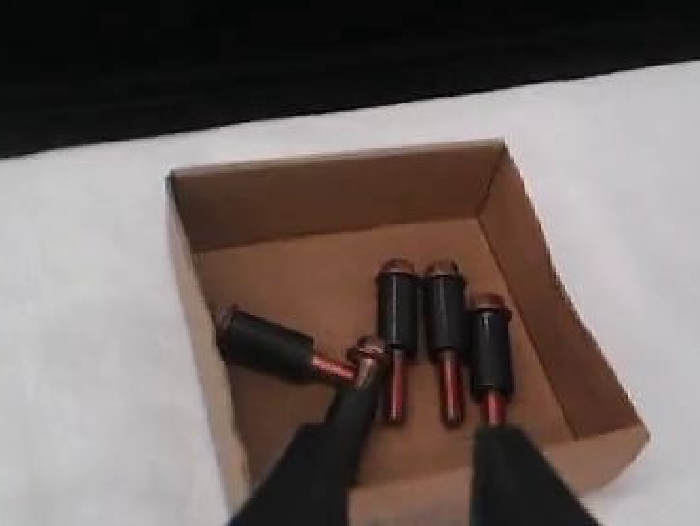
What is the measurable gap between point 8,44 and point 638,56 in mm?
364

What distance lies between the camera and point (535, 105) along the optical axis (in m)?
0.540

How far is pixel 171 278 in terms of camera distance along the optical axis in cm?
41.8

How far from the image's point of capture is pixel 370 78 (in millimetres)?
497

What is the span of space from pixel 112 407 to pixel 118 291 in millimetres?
56

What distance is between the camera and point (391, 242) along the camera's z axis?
0.450m

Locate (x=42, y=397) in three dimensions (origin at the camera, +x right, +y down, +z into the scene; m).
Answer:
(-0.118, 0.052, 0.372)

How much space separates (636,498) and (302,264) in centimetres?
17.8

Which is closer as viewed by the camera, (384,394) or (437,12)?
(384,394)

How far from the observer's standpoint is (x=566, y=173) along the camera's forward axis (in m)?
0.509

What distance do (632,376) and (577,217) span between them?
98 millimetres

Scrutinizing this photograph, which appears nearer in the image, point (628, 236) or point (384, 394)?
point (384, 394)

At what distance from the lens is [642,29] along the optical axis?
0.593 metres

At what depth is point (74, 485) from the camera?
35.3 centimetres

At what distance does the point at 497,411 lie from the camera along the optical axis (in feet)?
1.289

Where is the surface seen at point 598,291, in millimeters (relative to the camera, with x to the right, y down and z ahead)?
(124, 14, 460)

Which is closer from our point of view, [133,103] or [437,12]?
[133,103]
